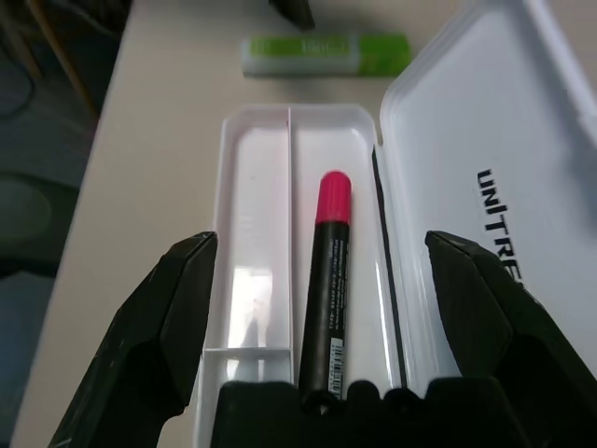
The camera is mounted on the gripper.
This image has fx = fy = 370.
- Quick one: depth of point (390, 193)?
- 7.3 inches
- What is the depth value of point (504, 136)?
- 5.3 inches
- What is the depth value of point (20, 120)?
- 42.7 inches
